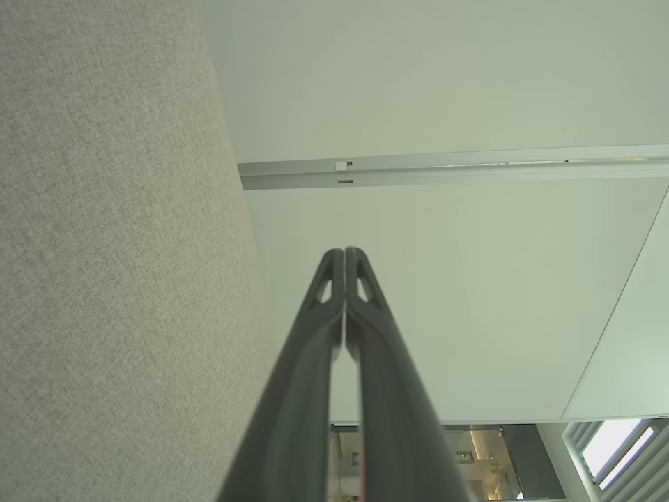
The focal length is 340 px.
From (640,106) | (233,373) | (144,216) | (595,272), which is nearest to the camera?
(144,216)

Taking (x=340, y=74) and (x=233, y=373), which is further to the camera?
(x=340, y=74)

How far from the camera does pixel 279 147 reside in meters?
0.720

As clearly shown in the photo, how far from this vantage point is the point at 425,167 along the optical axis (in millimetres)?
694

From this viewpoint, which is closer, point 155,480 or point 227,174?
point 155,480

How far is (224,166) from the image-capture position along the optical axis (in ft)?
1.192

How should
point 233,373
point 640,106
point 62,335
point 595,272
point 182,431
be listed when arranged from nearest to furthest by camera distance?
1. point 62,335
2. point 182,431
3. point 233,373
4. point 640,106
5. point 595,272

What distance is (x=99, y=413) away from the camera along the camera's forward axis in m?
0.187

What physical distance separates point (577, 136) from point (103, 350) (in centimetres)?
80.1

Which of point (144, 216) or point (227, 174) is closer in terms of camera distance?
point (144, 216)

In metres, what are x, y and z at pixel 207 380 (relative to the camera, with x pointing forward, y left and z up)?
(0.309, 0.116, -0.118)

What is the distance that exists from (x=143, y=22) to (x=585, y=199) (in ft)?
2.699

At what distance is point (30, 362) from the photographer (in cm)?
14.8

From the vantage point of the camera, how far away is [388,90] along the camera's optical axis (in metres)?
0.628

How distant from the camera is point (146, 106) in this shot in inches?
8.85

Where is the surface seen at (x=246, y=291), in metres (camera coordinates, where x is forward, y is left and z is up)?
(0.426, 0.110, -0.050)

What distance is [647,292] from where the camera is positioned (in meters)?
0.828

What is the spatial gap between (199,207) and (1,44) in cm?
18.0

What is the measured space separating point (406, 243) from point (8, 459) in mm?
741

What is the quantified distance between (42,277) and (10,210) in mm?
34

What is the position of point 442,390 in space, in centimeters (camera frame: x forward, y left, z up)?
(106.0, -33.7, -43.5)

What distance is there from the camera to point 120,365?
0.202 metres

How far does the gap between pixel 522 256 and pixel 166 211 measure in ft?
2.554
